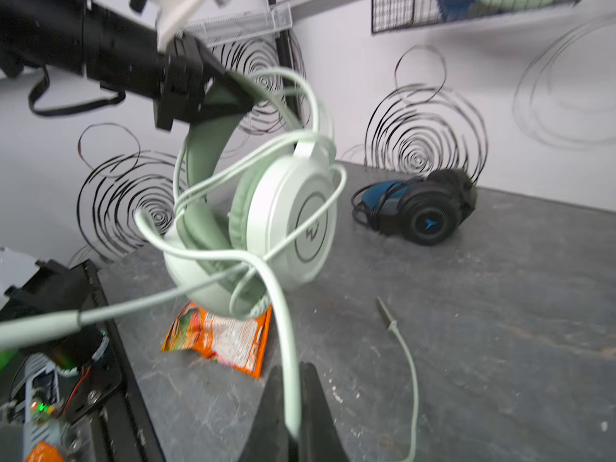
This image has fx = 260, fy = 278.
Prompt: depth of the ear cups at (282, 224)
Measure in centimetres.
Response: 17.1 centimetres

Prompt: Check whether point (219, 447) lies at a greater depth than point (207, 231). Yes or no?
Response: yes

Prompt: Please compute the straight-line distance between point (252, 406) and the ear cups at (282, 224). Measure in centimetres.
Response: 24.9 centimetres

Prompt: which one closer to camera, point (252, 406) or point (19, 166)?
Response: point (252, 406)

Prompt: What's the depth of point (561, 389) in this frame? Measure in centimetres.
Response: 28.8 centimetres

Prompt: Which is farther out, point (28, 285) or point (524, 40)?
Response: point (524, 40)

